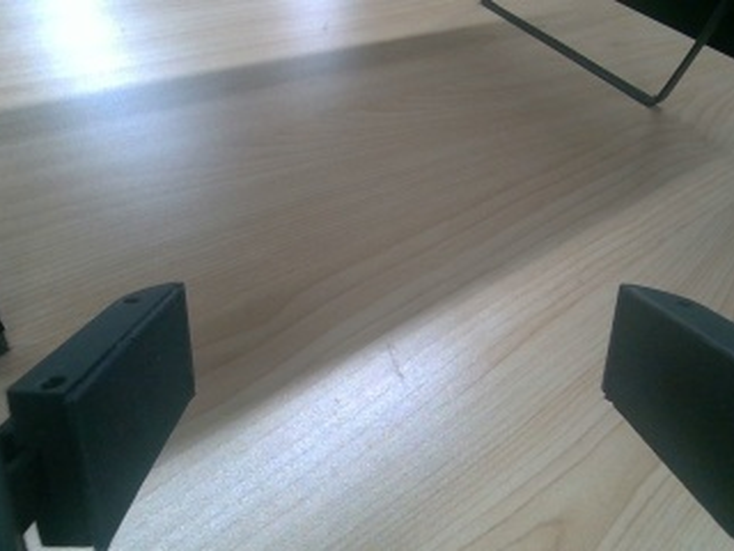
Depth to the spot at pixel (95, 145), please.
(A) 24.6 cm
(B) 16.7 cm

(A)

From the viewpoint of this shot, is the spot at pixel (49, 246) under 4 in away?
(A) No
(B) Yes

(A)

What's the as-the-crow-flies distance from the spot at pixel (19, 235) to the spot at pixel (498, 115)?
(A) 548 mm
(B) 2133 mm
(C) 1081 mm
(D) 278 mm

(D)

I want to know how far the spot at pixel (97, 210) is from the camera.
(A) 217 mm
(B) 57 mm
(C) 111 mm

(A)

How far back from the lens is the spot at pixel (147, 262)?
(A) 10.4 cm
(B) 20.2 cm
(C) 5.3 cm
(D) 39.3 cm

(B)

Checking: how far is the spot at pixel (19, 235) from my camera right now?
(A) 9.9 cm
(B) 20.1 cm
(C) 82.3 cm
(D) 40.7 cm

(B)

